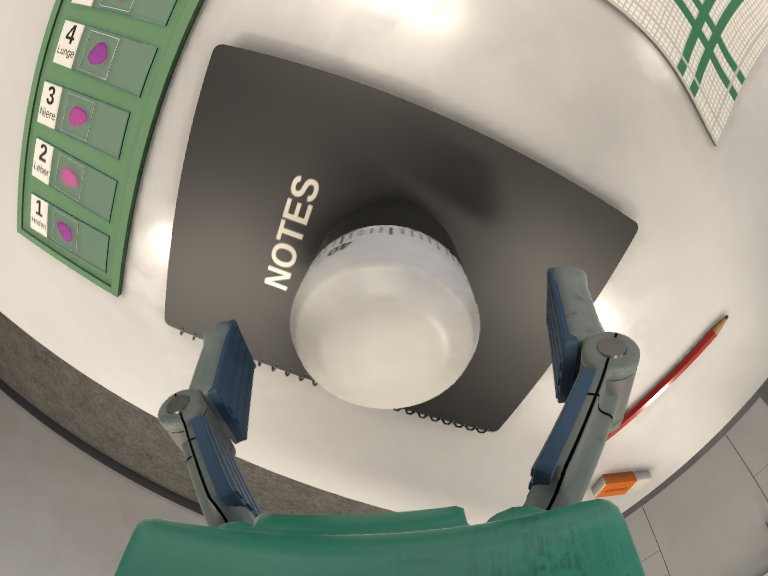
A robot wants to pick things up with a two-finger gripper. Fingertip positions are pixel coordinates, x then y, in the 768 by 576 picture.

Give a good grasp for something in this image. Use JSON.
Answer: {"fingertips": [[278, 291], [494, 303]]}

